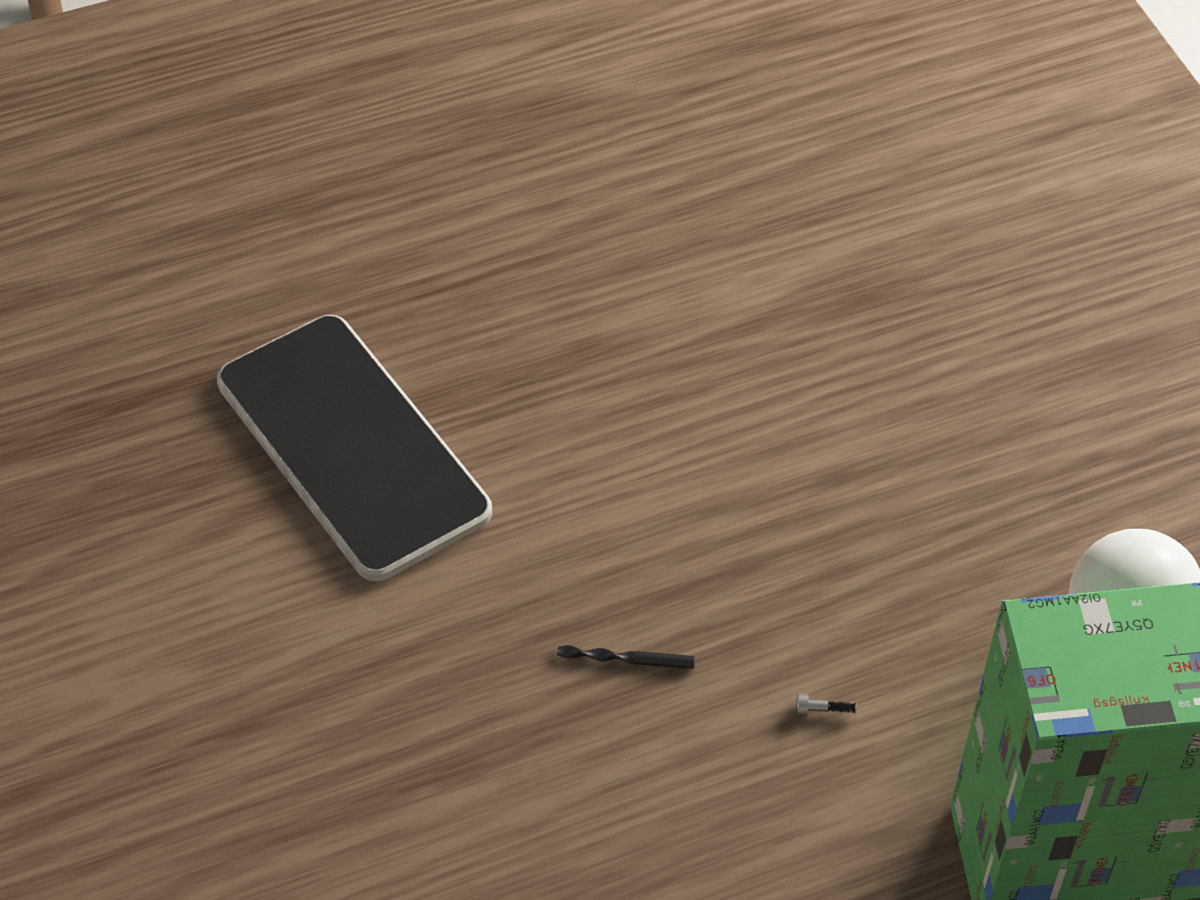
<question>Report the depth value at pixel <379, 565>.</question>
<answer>114.9 cm</answer>
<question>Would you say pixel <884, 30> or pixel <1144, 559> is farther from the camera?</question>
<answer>pixel <884, 30></answer>
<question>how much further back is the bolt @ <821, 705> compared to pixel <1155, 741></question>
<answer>17.0 cm</answer>
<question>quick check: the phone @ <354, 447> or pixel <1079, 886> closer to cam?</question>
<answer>pixel <1079, 886></answer>
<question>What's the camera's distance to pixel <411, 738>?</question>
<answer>110.6 cm</answer>
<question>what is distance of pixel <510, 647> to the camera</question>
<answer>113.4 cm</answer>
